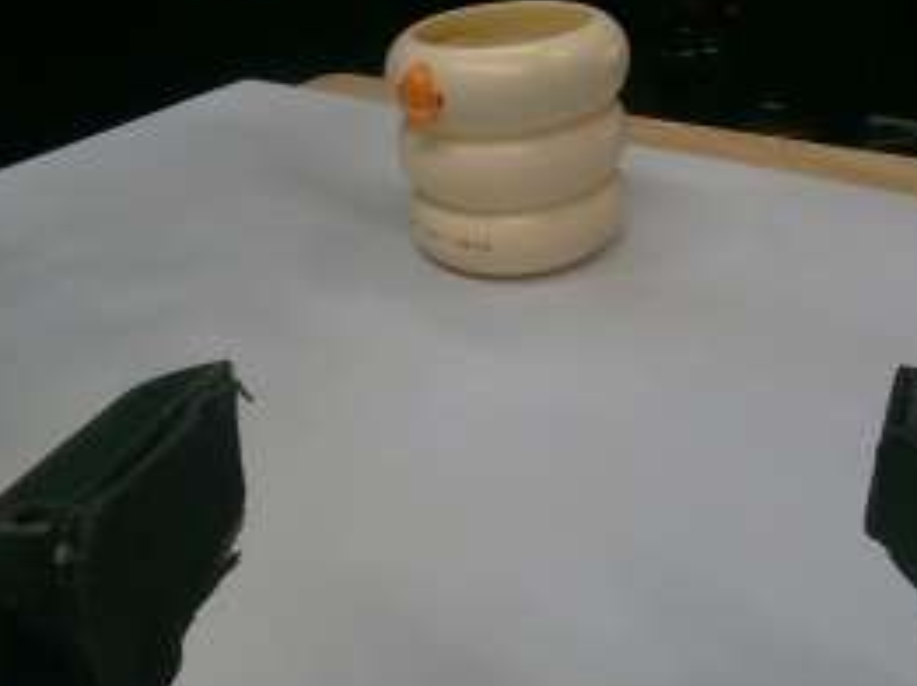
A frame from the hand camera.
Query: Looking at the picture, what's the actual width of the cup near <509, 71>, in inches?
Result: Maybe 3.7 inches.
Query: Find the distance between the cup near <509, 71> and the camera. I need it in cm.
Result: That's 28.7 centimeters.
